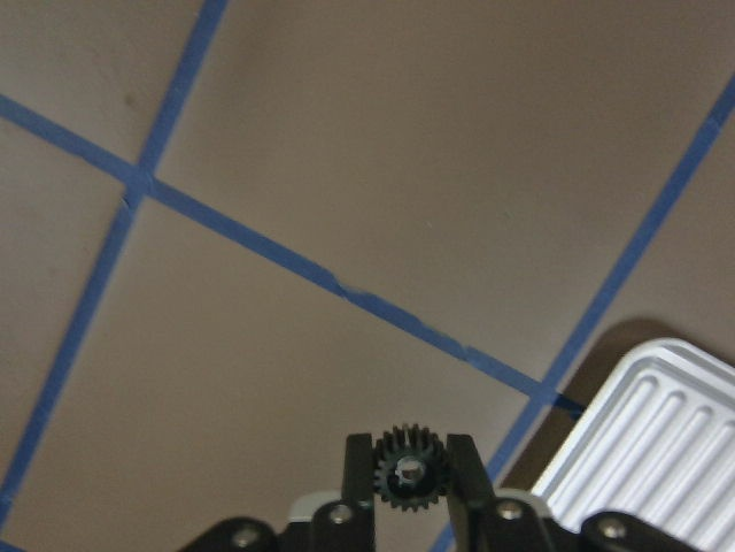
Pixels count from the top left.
Between the spot at column 76, row 92 and the spot at column 140, row 469, the lens is nearest to the spot at column 76, row 92.
The scene depth at the spot at column 268, row 390 is 29cm.
The depth of the spot at column 433, row 262 is 27cm.
From where the picture was taken, the spot at column 657, row 184 is about 27cm away.
